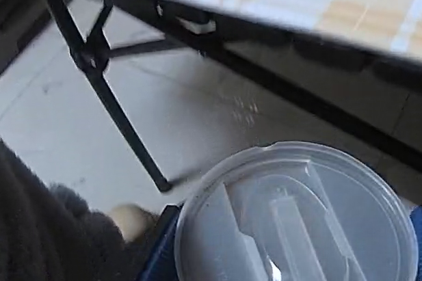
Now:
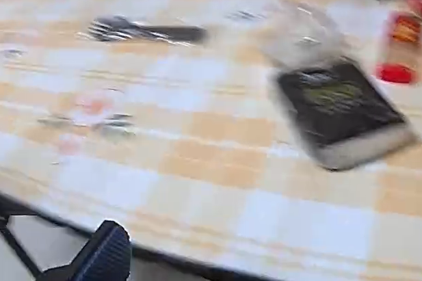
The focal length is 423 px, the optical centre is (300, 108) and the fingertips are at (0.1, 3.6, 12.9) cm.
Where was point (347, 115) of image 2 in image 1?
out of view
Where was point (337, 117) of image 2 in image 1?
out of view
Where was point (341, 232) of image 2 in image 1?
out of view
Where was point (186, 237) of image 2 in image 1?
[412, 33]
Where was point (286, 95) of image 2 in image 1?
out of view
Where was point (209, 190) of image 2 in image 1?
out of view
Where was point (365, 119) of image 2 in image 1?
out of view
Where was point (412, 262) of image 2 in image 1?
out of view
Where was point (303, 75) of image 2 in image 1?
out of view
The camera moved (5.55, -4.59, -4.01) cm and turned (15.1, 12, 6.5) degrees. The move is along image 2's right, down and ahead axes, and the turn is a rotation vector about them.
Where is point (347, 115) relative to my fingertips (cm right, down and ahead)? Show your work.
In image 1: out of view, so can't triangulate
Depth ≈ 20.4 cm
Right of the camera = (x - centre x) × depth / focal length = (347 - 300) × 20.4 / 423 = 2.3 cm
Down from the camera = (y - centre y) × depth / focal length = (115 - 108) × 20.4 / 423 = 0.3 cm
Offset = (right, down, depth) - fingertips = (2.3, 0.3, 20.4) - (0.1, 3.6, 12.9) = (2.2, -3.3, 7.5) cm
Would the fingertips close on that exact spot? no
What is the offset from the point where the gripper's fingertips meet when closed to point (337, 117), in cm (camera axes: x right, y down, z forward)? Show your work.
In image 1: out of view, so can't triangulate
Depth ≈ 20.3 cm
Right of the camera = (x - centre x) × depth / focal length = (337 - 300) × 20.3 / 423 = 1.8 cm
Down from the camera = (y - centre y) × depth / focal length = (117 - 108) × 20.3 / 423 = 0.4 cm
Offset = (right, down, depth) - fingertips = (1.8, 0.4, 20.3) - (0.1, 3.6, 12.9) = (1.7, -3.2, 7.4) cm
Would the fingertips close on that exact spot? no
